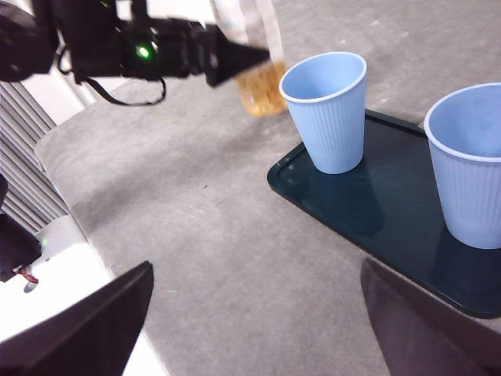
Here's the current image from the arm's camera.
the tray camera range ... 34.4 cm
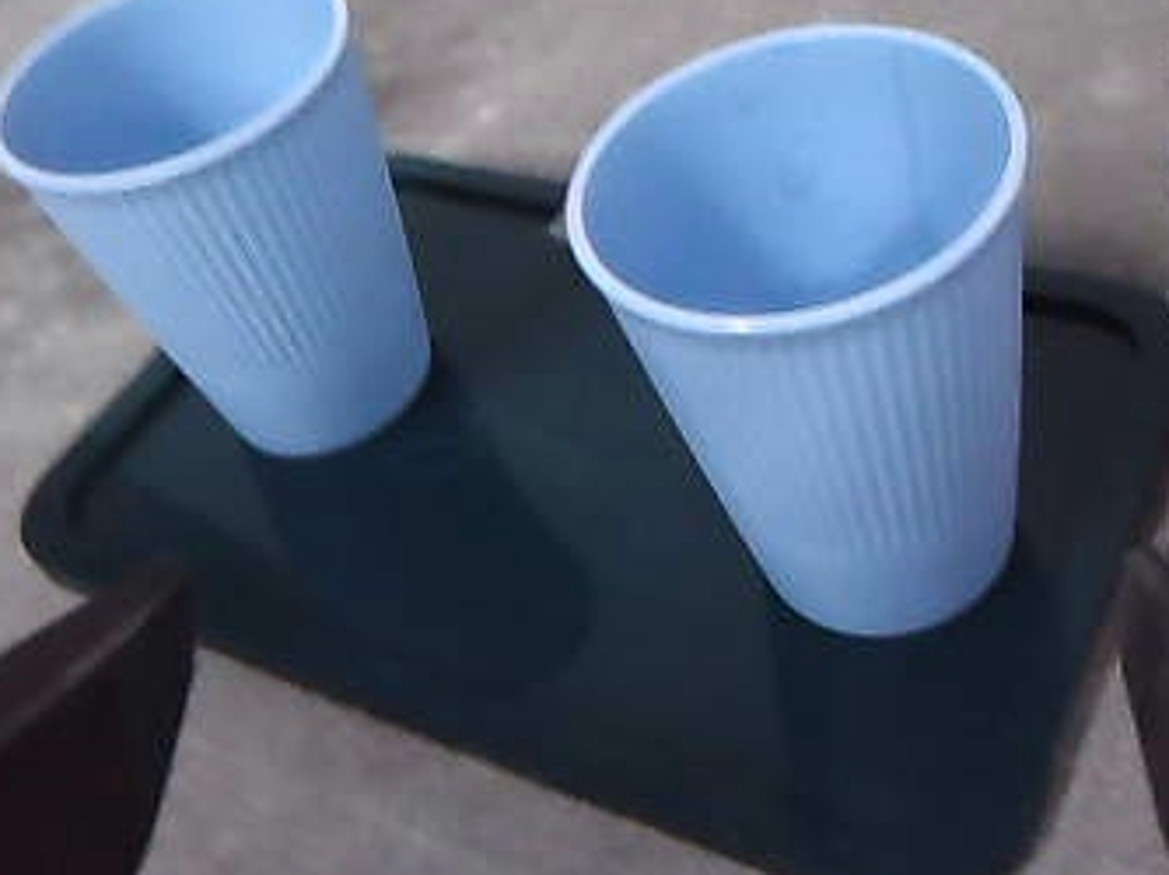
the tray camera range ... 36.3 cm
